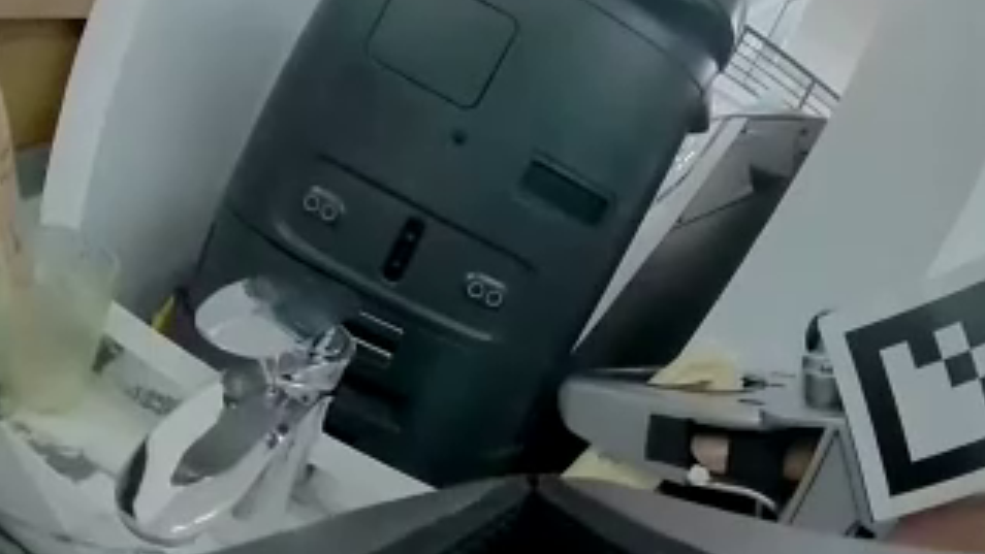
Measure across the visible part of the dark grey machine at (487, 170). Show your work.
Real size: about 49.8 cm
Endpoints: (288, 62), (623, 245)
Size in pixels = sqrt((623 - 288)^2 + (245 - 62)^2) = 382 px
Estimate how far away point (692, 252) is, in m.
0.859
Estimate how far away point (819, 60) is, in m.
5.208
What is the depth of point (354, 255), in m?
0.571
